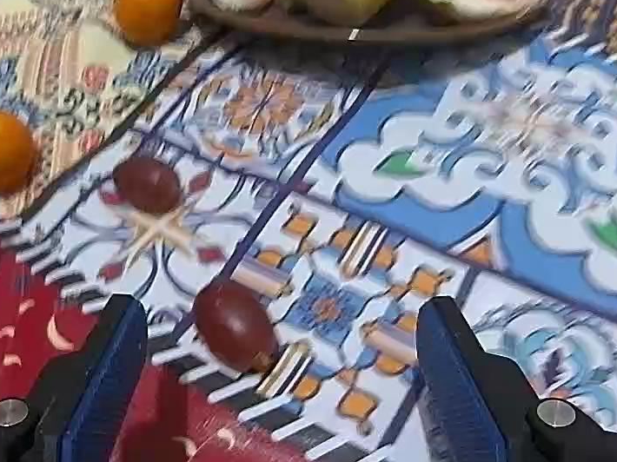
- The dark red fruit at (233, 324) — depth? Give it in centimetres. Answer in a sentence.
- From where the picture was taken, the dark red fruit at (233, 324) is about 14.1cm away.
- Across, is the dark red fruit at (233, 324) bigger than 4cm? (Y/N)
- N.
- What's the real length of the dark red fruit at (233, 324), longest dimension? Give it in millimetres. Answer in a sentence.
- Based on the photo, the length of the dark red fruit at (233, 324) is estimated at 29mm.
